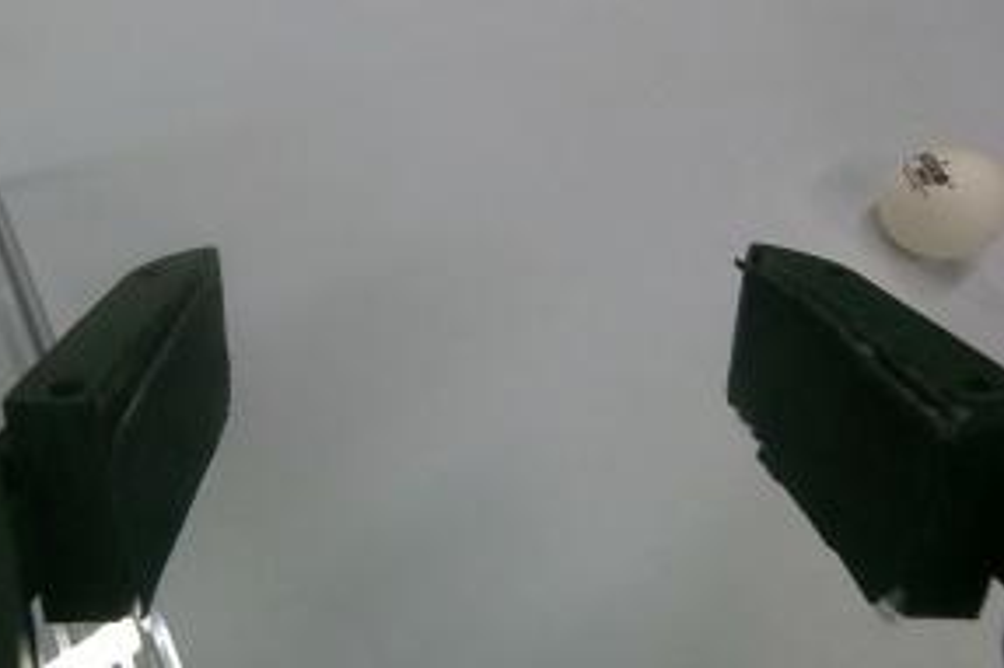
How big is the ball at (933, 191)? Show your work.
True size ≈ 3.8 cm
Edges: (904, 162), (985, 244)
Apparent size = sqrt((985 - 904)^2 + (244 - 162)^2) = 115 px
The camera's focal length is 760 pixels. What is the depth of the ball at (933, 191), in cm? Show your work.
Depth = focal length * true size / apparent size = 760 * 3.8 / 115 = 25.1 cm
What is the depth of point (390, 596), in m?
0.184
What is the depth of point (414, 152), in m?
0.267
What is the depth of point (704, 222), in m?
0.273
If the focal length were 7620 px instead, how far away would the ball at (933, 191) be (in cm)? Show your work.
Depth = focal length * true size / apparent size = 7620 * 3.8 / 115 = 251.8 cm
